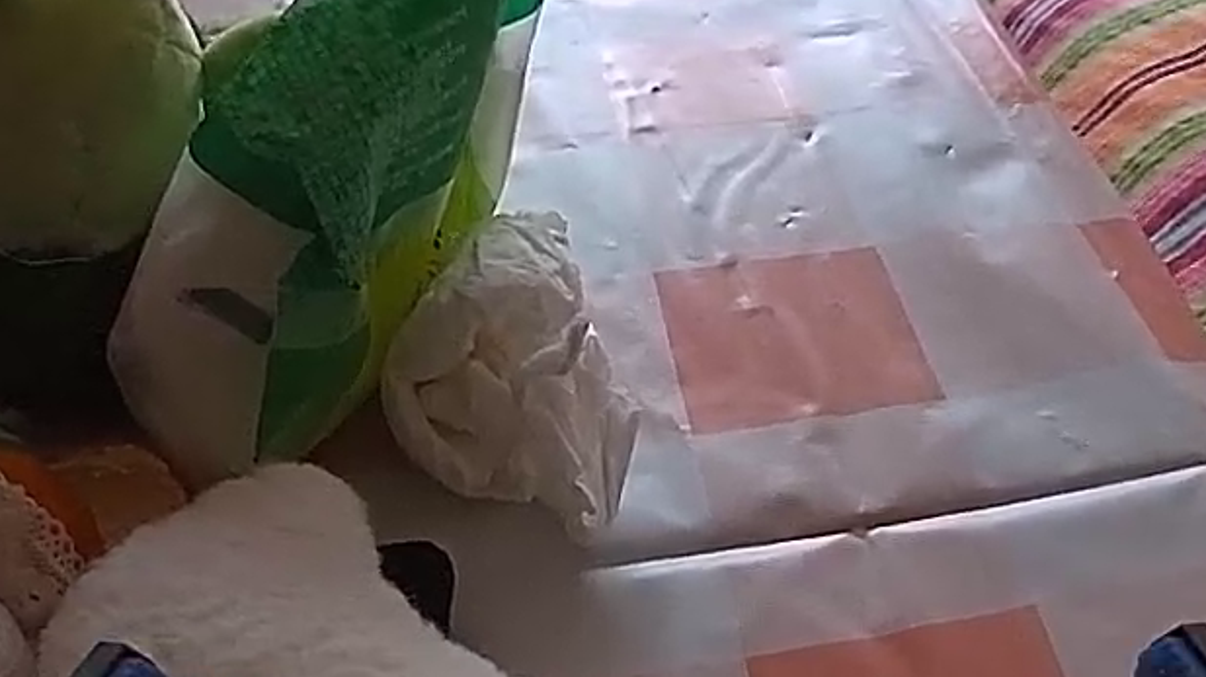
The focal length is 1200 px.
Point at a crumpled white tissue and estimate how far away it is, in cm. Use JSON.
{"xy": [508, 377], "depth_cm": 23.0}
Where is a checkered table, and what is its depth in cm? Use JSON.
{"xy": [849, 348], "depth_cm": 26.9}
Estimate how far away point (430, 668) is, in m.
0.162
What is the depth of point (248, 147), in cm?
19.9
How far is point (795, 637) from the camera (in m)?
0.213
